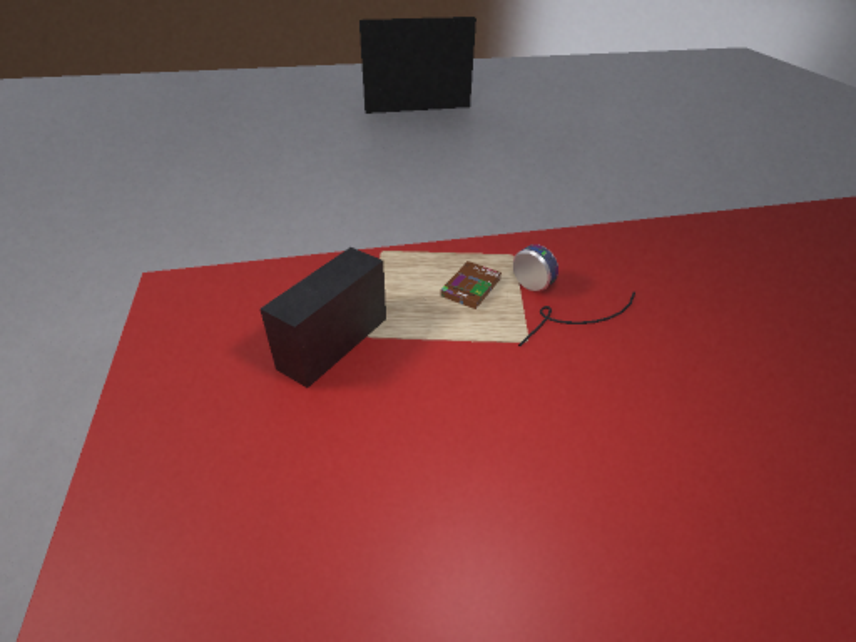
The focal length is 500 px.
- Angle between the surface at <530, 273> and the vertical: 0 degrees
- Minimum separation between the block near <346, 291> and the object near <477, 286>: 0.118 m
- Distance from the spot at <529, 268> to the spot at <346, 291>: 0.361 m
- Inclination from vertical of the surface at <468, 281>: 90 degrees
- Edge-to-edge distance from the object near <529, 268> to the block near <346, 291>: 0.263 m
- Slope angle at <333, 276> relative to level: 0 degrees
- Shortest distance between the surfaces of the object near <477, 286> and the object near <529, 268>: 0.023 m
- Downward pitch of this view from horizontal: 41 degrees
